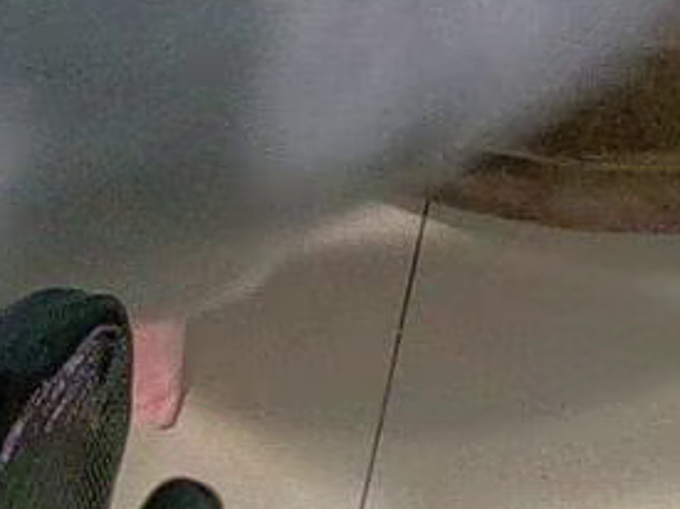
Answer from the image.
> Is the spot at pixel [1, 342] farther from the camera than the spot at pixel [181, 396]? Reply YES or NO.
NO
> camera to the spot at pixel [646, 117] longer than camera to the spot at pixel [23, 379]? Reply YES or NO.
YES
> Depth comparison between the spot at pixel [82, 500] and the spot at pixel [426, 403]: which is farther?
the spot at pixel [426, 403]
